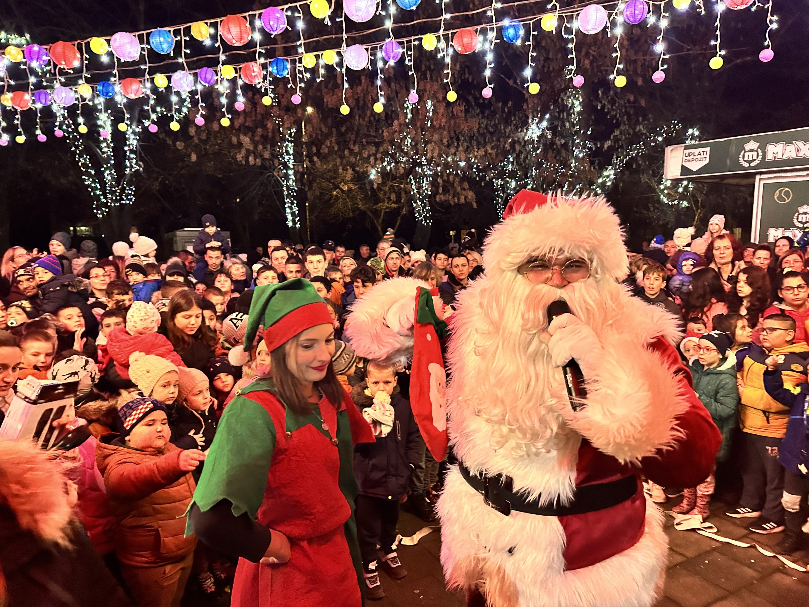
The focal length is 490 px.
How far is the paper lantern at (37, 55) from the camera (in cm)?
600.0
